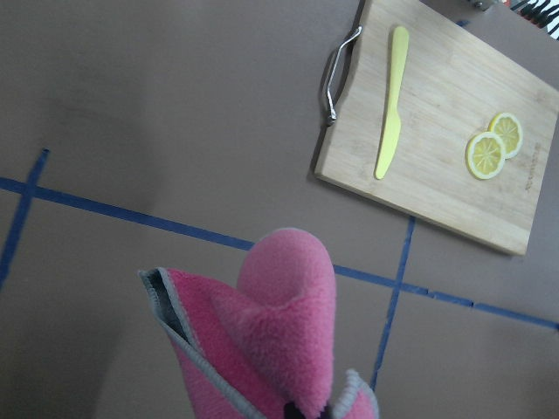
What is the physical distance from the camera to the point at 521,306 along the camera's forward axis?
0.569 metres

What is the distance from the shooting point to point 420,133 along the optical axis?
48.1 cm

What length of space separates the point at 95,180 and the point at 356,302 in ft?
1.002

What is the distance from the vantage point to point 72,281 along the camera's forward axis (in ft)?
1.181

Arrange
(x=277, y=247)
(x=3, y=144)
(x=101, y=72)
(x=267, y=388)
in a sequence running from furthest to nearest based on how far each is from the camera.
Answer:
(x=101, y=72) > (x=3, y=144) > (x=277, y=247) > (x=267, y=388)

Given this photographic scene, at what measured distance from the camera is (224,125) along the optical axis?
0.409 meters

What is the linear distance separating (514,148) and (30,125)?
55.7 centimetres

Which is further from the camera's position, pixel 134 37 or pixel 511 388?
pixel 511 388

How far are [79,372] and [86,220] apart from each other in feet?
0.448

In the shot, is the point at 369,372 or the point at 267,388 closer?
the point at 267,388

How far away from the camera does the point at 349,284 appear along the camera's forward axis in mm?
465

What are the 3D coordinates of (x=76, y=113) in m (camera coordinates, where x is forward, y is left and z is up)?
(0.359, 0.180, 0.087)

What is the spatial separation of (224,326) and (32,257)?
0.820ft

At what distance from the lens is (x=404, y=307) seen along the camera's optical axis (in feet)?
1.622

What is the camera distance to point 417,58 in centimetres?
47.7

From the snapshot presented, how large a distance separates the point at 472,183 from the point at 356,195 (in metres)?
0.163

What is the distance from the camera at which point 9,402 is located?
0.343 metres

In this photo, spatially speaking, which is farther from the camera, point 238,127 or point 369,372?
point 369,372

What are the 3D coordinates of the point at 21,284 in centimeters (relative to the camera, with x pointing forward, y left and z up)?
(34.6, 22.1, -6.2)

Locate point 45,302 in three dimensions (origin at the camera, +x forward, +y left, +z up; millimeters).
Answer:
(352, 203, -79)

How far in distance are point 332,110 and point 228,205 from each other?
15.4 centimetres

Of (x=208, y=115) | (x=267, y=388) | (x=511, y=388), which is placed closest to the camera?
(x=267, y=388)

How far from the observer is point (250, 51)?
417 mm
